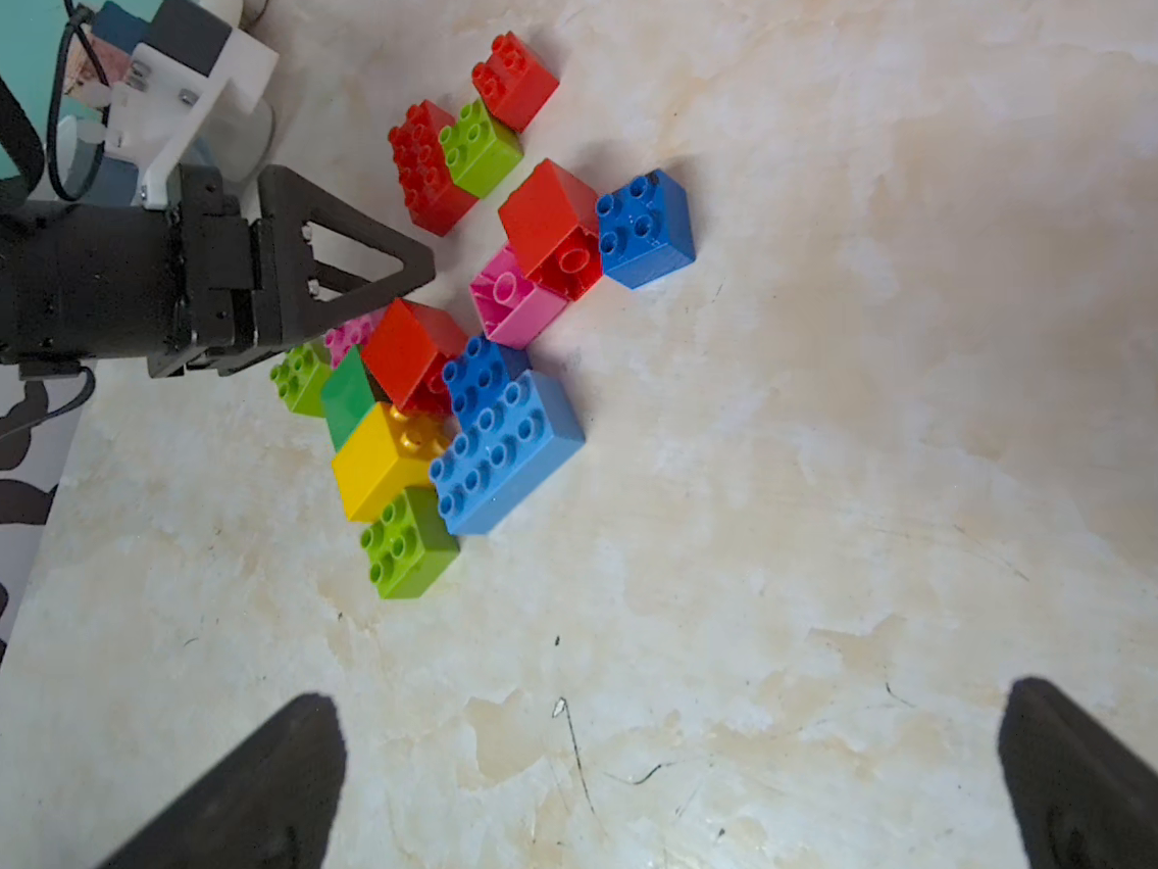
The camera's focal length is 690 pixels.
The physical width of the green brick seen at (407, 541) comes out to four centimetres.
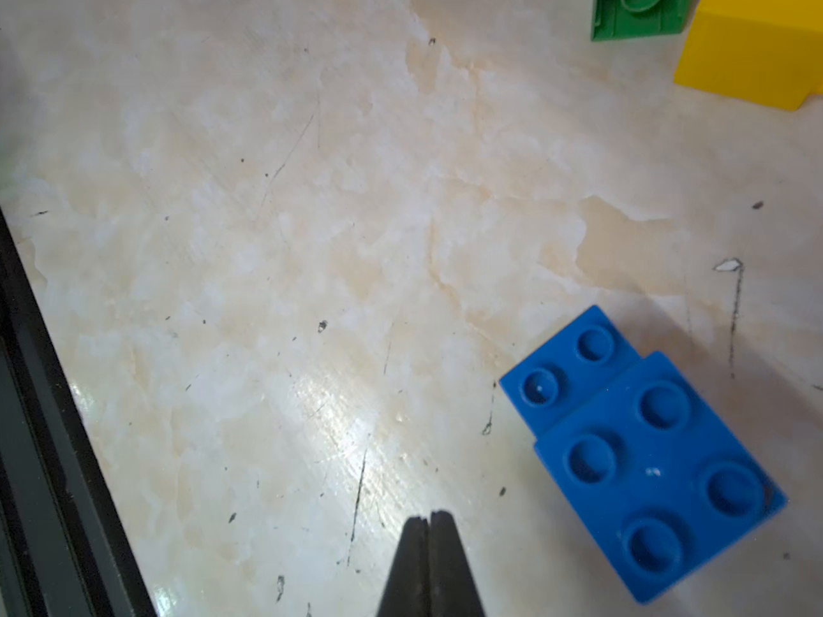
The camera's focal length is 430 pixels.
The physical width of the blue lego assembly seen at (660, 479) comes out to three centimetres.
